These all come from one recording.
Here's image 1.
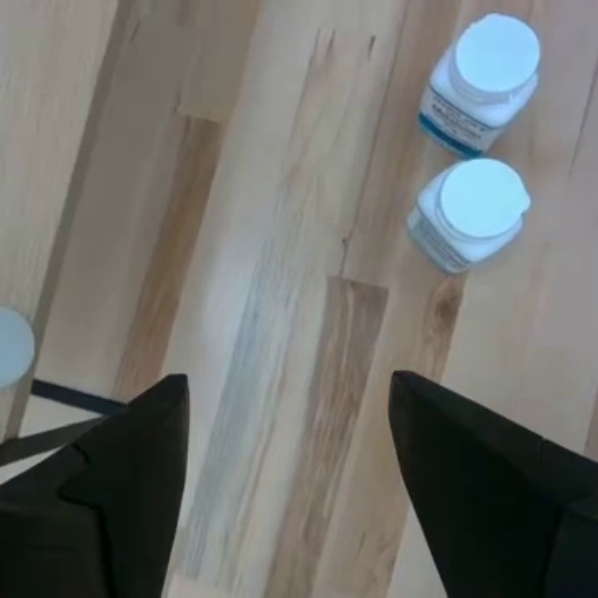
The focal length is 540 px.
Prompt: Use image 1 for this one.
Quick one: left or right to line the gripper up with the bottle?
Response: Right.

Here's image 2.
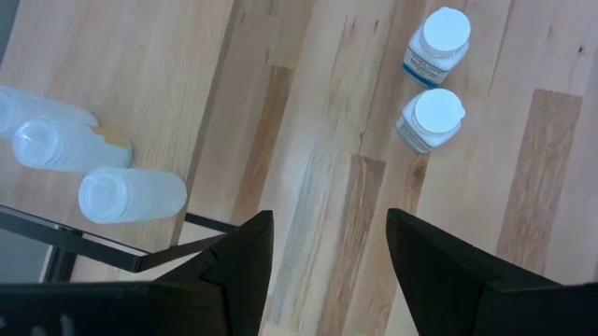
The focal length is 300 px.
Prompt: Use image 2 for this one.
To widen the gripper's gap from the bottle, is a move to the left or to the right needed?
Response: Left.

